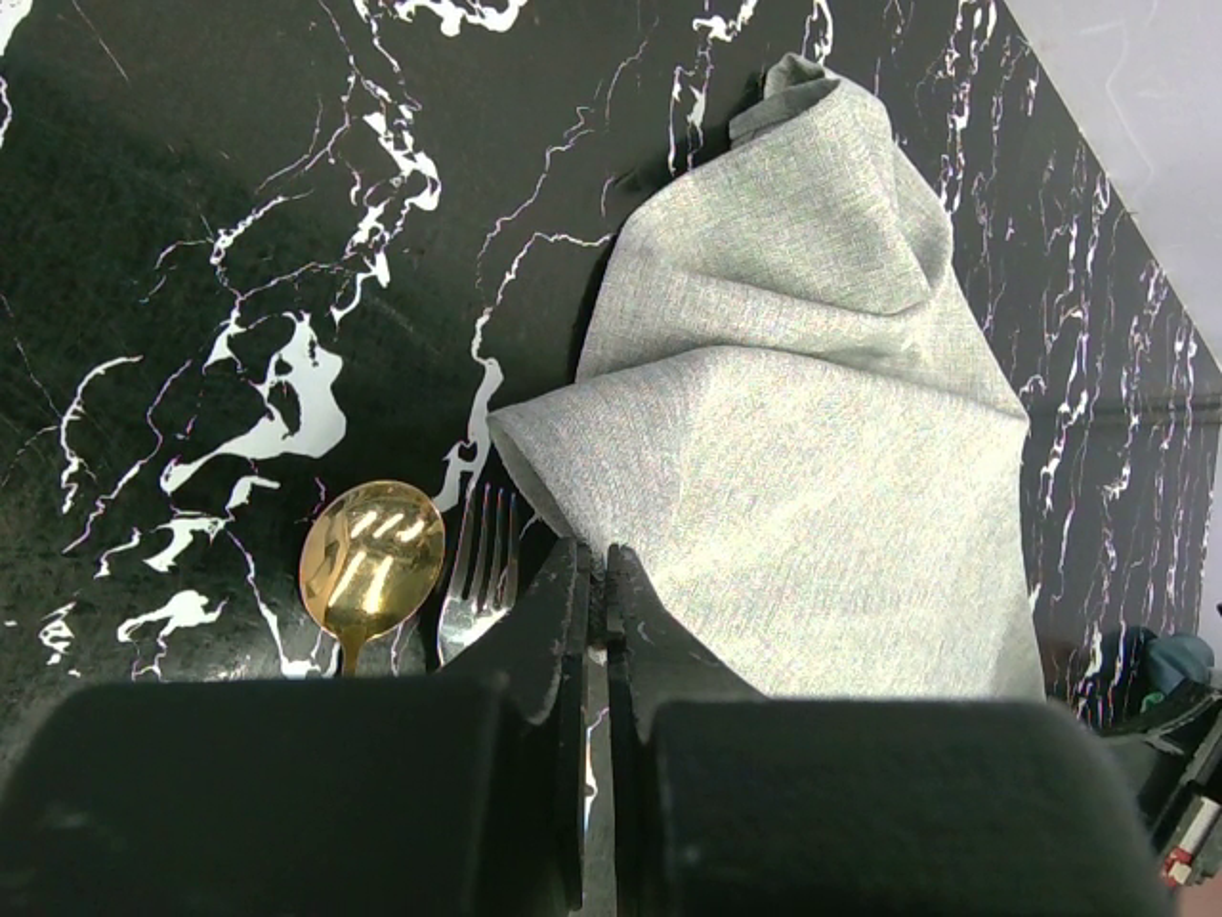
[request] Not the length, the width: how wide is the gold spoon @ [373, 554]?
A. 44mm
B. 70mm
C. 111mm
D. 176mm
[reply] A.
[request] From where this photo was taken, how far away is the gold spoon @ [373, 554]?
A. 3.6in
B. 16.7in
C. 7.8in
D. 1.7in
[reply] C.
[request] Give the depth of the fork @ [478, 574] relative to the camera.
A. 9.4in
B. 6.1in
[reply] A.
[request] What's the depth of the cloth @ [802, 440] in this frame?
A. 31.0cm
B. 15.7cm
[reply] A.
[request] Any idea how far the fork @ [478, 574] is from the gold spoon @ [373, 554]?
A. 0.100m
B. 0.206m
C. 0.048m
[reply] C.
